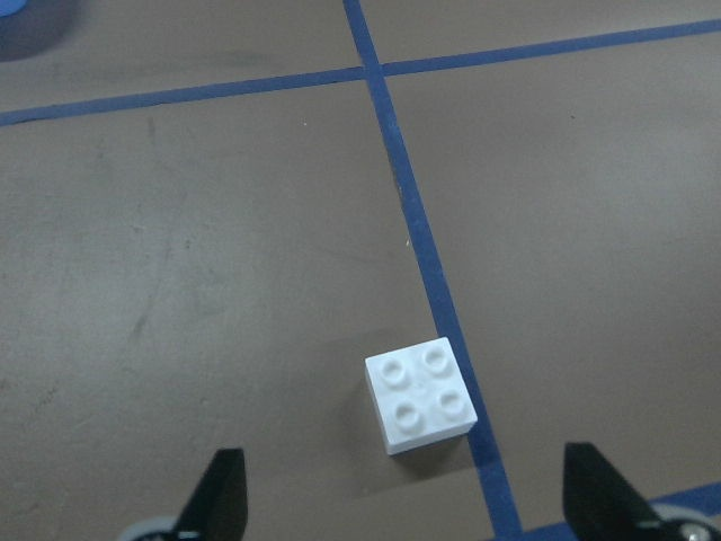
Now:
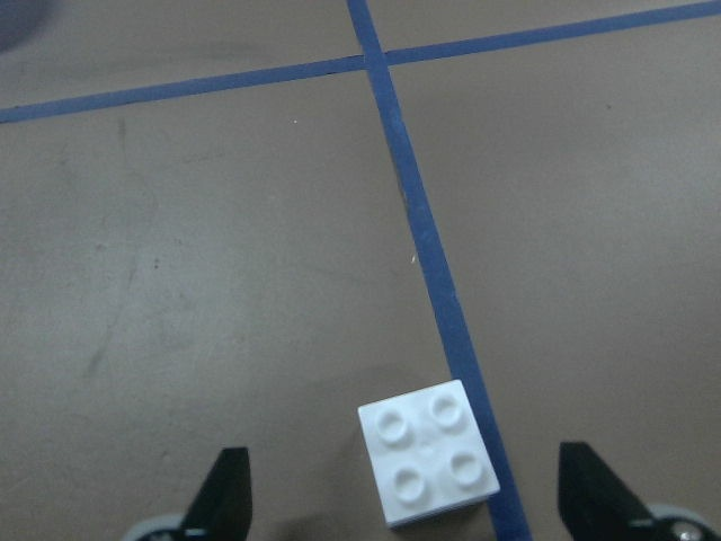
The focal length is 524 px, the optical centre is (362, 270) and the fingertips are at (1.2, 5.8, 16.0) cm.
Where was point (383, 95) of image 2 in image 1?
[380, 102]
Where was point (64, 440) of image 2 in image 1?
[117, 389]
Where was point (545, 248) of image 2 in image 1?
[517, 235]
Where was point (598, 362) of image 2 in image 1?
[558, 327]
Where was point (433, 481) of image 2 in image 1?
[426, 413]
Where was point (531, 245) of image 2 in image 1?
[505, 232]
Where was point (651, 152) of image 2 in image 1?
[606, 156]
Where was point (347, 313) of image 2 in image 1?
[352, 287]
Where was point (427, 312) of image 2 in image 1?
[419, 286]
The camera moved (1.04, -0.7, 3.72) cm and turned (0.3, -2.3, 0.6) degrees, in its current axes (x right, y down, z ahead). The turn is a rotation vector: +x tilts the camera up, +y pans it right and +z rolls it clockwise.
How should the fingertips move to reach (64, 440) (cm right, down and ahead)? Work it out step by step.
Same point in image 1: (117, 389)
Lens distortion: small
Without the rotation = (117, 389) rotated by (-0.3, 2.3, -0.6) degrees = (143, 392)
Shift in x = 143 - 64 = 79 px
Pixels from centre = 143 - 362 = -219 px
Depth = (focal length × move right - pixels from centre × move ahead) / shift = (524 × 1.04 - (-219) × 3.72) / 79 = (544.96 - (-814.68)) / 79 = 1359.64 / 79 = 17.2 cm
Right of the camera = (x - centre x) × depth / focal length = (64 - 362) × 17.2 / 524 = -9.8 cm
Down from the camera = (y - centre y) × depth / focal length = (440 - 270) × 17.2 / 524 = 5.6 cm
Offset = (right, down, depth) - fingertips = (-9.8, 5.6, 17.2) - (1.2, 5.8, 16.0) = (-11.0, -0.2, 1.2) cm
Between the fingers? no
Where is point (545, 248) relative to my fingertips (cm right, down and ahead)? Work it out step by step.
Same point in image 1: (517, 235)
Lens distortion: small
Without the rotation = (517, 235) rotated by (-0.3, 2.3, -0.6) degrees = (540, 236)
Shift in y = 236 - 248 = -12 px
Pixels from centre = 236 - 270 = -34 px
Depth = (focal length × move down - pixels from centre × move ahead) / shift = (524 × (-0.7) - (-34) × 3.72) / (-12) = (-366.8 - (-126.48)) / (-12) = -240.32 / (-12) = 20.0 cm
Right of the camera = (x - centre x) × depth / focal length = (545 - 362) × 20.0 / 524 = 7.0 cm
Down from the camera = (y - centre y) × depth / focal length = (248 - 270) × 20.0 / 524 = -0.8 cm
Offset = (right, down, depth) - fingertips = (7.0, -0.8, 20.0) - (1.2, 5.8, 16.0) = (5.8, -6.6, 4.0) cm
Between the fingers? no
